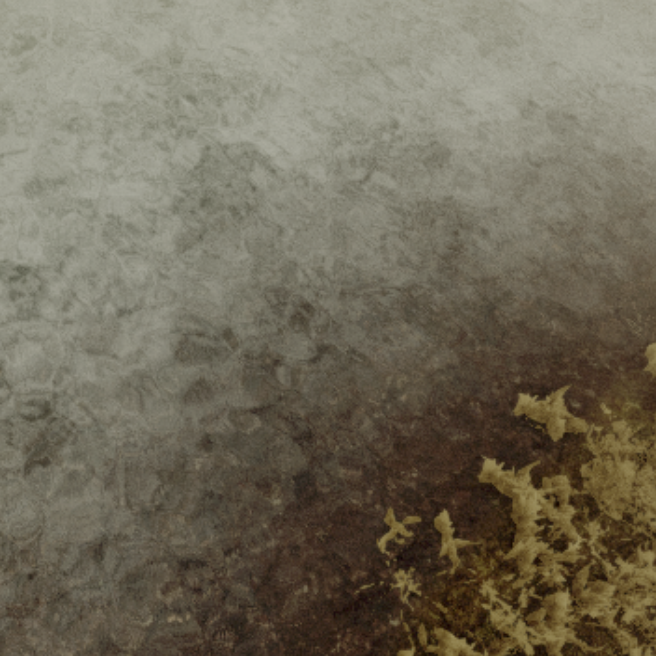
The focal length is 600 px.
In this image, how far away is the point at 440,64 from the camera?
7.91 m

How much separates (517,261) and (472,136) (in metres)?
1.89

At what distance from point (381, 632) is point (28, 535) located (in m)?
2.69

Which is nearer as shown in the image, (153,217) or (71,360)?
(71,360)

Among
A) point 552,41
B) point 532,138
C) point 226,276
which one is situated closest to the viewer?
point 226,276

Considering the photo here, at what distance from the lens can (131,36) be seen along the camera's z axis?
7547 mm

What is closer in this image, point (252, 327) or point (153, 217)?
point (252, 327)

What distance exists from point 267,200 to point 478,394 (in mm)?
2945

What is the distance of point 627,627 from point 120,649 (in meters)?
3.68

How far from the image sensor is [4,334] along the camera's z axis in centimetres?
523

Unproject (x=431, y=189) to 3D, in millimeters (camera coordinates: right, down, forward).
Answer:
(1147, -1577, 6697)

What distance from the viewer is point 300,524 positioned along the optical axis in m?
4.71

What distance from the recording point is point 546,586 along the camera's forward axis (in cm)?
470

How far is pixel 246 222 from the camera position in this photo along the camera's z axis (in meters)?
6.16

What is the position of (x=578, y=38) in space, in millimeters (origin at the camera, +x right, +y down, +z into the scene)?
(3601, -4208, 8595)

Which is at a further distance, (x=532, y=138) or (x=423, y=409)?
(x=532, y=138)

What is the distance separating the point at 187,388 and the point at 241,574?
62.2 inches

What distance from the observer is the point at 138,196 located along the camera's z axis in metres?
6.19

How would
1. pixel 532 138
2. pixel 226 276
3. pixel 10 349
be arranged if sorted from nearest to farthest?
pixel 10 349 < pixel 226 276 < pixel 532 138

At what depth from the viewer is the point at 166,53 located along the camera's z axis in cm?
744

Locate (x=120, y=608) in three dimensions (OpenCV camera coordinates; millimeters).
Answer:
(-1489, 1984, 4278)

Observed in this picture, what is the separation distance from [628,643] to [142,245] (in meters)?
5.30

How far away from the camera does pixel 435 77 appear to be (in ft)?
25.4
